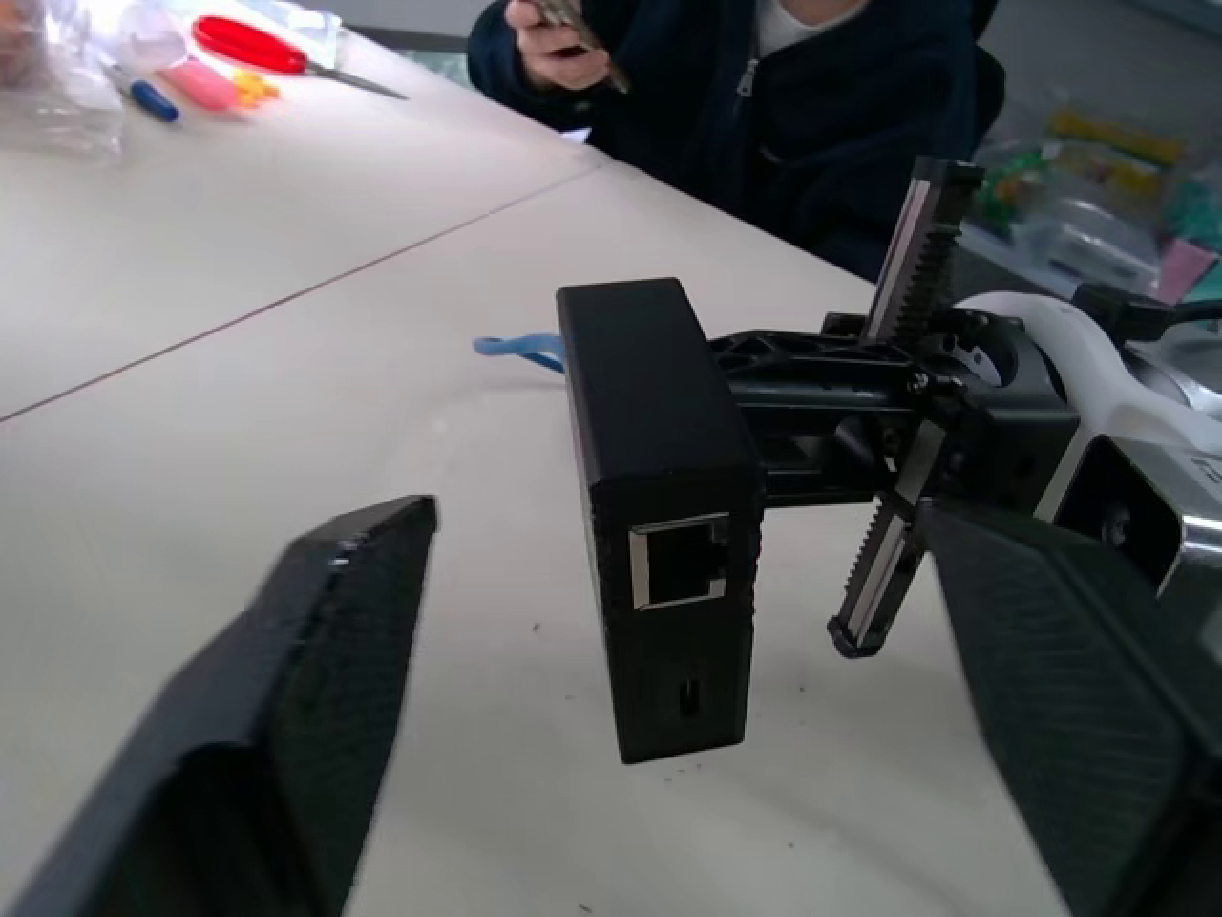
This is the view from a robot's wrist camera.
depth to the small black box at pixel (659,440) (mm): 103
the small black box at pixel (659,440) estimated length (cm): 8
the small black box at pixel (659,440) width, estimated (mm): 24
